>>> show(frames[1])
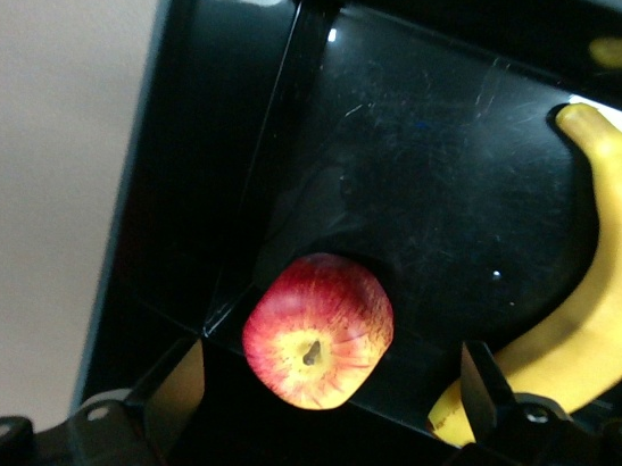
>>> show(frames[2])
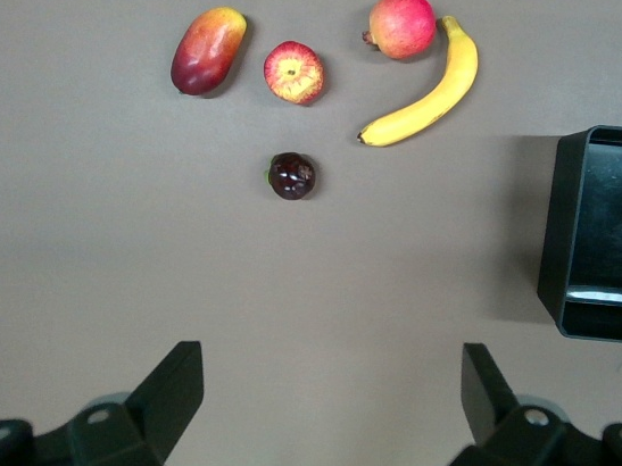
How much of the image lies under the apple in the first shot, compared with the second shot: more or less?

less

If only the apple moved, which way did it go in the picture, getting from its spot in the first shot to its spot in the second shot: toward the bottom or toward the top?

toward the top

